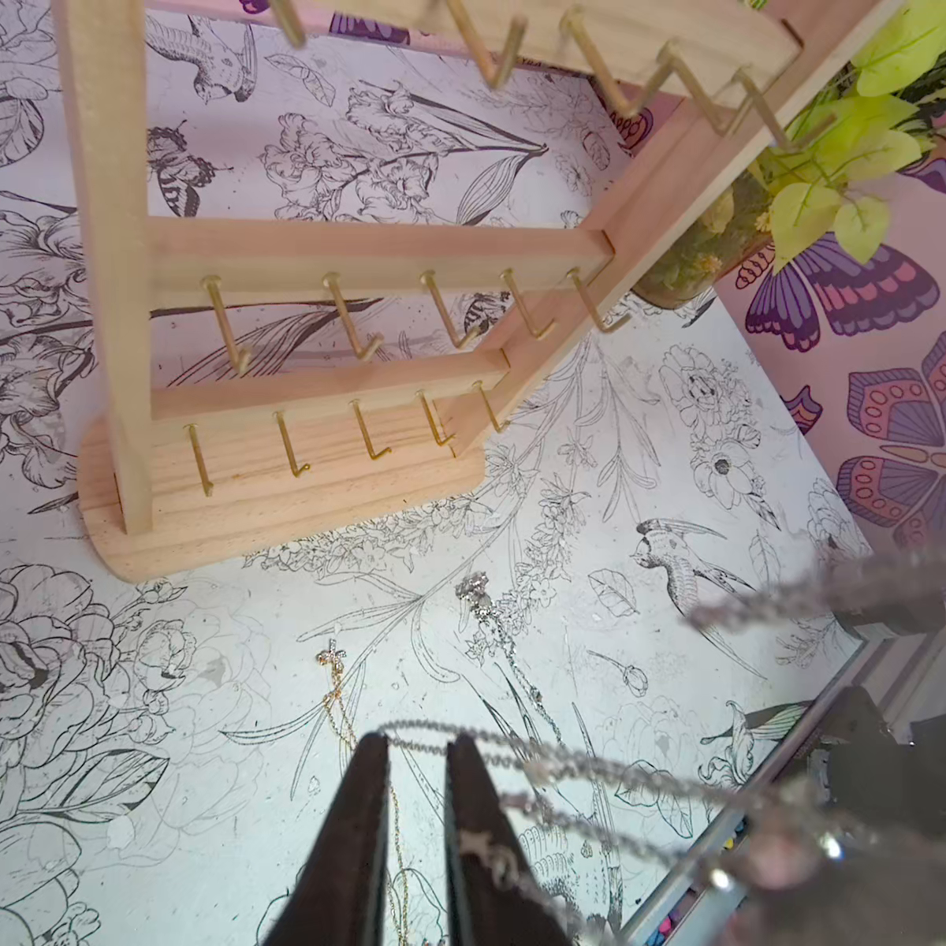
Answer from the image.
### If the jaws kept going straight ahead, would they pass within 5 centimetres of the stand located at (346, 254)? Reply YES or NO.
NO.

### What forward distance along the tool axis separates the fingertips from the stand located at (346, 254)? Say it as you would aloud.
Thirteen centimetres.

